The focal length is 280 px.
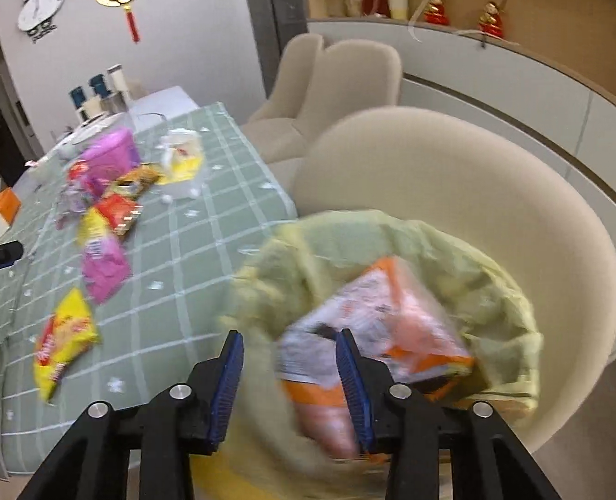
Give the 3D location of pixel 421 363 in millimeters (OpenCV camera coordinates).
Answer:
(80, 77, 176)

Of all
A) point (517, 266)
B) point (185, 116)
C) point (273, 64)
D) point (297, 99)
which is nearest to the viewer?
point (517, 266)

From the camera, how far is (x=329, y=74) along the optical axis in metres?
0.819

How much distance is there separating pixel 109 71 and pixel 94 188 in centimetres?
94.0

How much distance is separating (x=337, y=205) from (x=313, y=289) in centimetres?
10.7

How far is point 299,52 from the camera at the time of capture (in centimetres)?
107.3

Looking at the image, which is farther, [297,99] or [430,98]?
[297,99]

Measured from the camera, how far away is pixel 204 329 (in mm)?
217

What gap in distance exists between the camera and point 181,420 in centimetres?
6.2

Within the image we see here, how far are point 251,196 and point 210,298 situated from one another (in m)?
0.145

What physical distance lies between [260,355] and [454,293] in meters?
0.171

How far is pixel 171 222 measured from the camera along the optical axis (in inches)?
12.57

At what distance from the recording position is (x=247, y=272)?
185 millimetres

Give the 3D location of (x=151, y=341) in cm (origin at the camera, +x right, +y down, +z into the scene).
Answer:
(-13.3, 7.7, 20.7)

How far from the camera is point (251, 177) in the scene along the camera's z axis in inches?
14.37

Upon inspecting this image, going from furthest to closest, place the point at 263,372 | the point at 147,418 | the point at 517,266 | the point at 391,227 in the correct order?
1. the point at 391,227
2. the point at 517,266
3. the point at 263,372
4. the point at 147,418

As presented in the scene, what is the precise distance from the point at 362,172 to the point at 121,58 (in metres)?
2.141

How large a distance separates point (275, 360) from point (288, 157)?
99.2cm

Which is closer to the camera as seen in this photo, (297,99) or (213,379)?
(213,379)

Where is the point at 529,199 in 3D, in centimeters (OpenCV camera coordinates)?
(16.9, -4.1, 16.6)

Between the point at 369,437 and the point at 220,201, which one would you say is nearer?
the point at 369,437

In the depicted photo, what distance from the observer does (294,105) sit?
123.1 centimetres

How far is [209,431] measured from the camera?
0.198 ft
